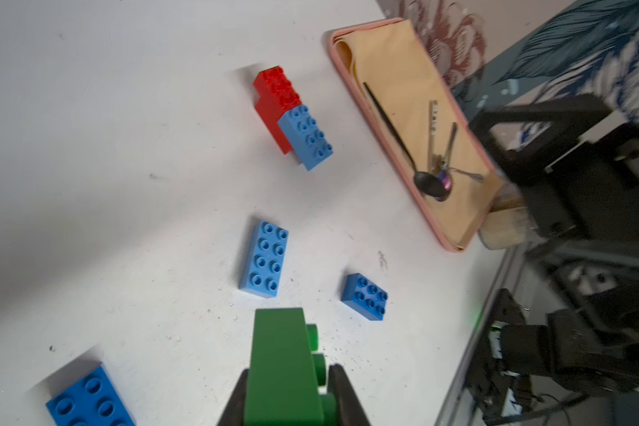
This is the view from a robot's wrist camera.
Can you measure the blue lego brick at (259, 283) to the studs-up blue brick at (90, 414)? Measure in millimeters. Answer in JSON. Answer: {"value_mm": 140}
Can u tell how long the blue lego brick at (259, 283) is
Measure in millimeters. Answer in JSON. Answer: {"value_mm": 64}
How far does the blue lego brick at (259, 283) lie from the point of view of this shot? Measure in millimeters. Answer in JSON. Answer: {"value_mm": 253}
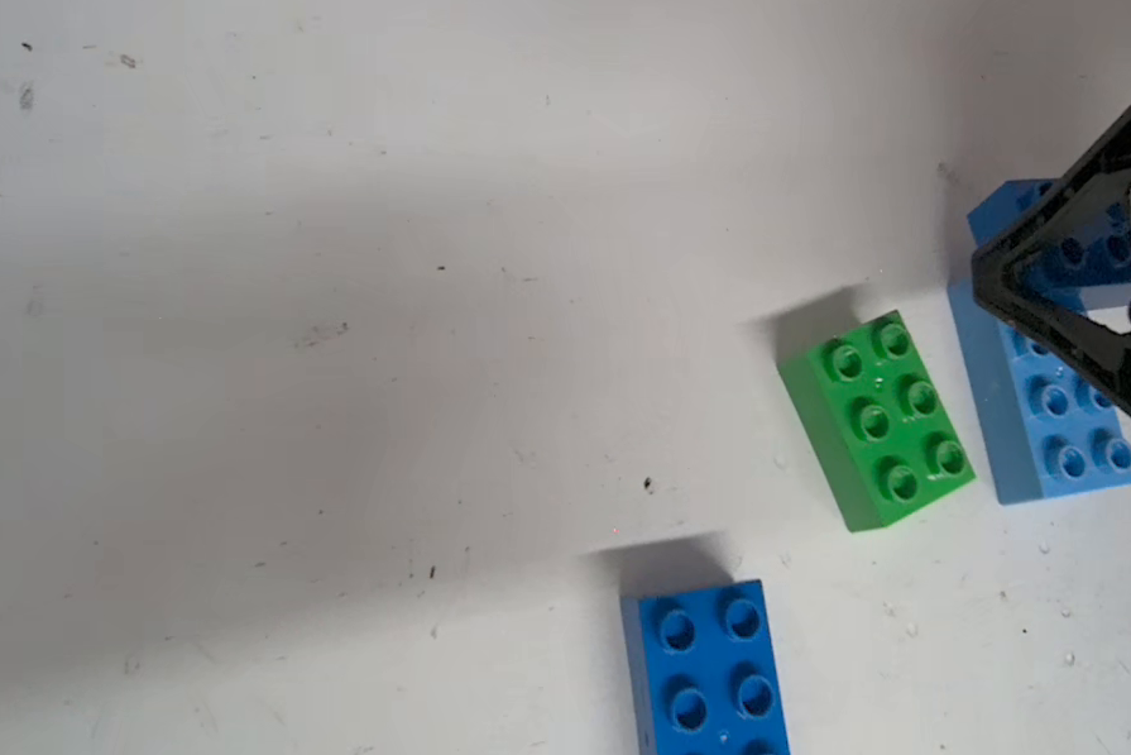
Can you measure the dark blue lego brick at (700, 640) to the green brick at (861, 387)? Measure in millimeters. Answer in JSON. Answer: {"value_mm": 76}
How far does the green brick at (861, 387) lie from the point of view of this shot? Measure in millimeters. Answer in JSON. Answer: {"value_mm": 229}
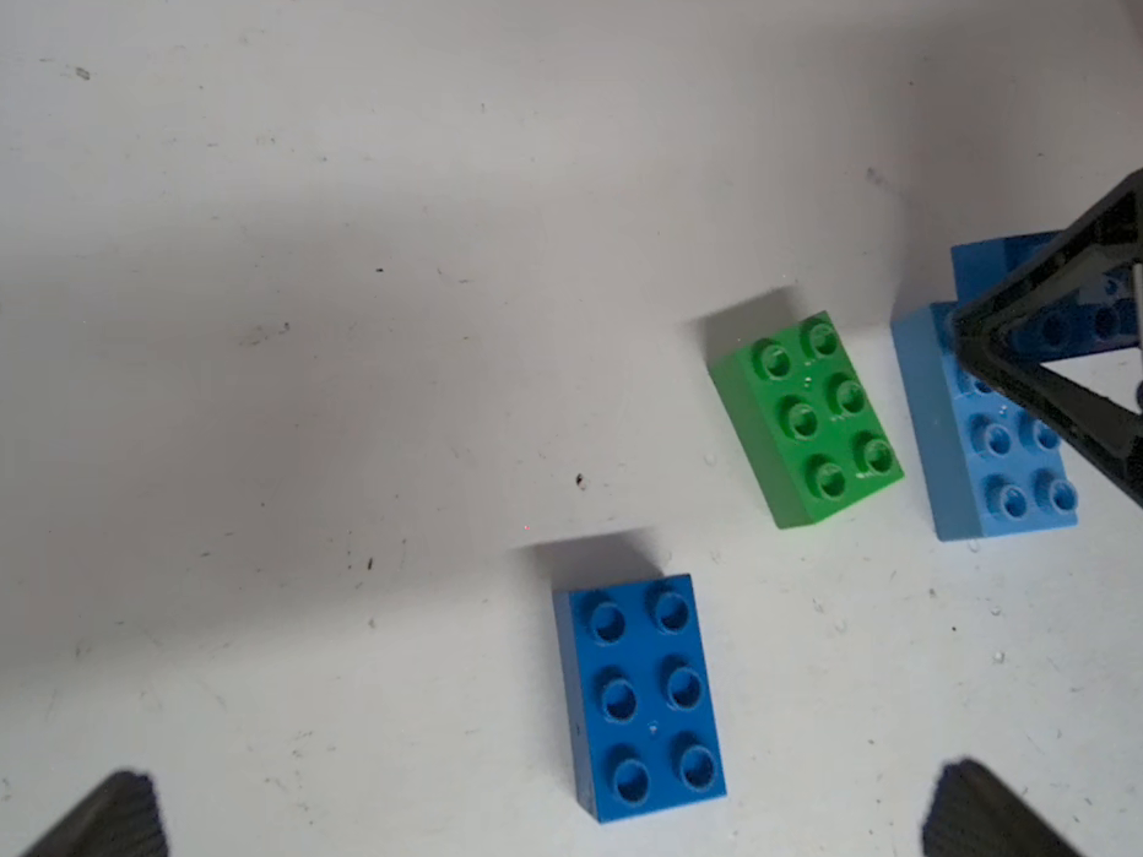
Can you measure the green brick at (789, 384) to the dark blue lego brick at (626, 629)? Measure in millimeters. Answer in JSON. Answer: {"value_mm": 77}
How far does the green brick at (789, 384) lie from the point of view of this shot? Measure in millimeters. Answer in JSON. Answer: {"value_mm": 226}
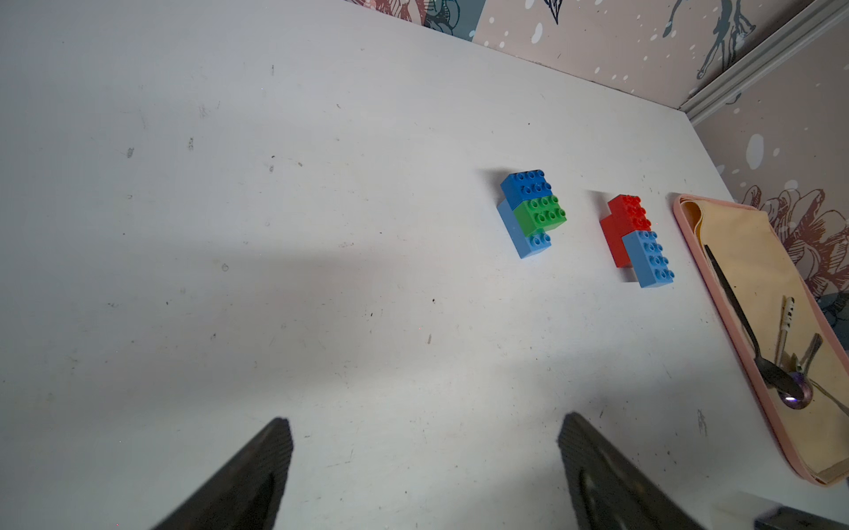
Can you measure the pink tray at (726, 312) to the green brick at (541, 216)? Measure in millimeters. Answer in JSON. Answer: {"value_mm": 337}
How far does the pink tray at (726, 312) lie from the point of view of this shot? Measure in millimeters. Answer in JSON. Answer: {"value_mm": 414}
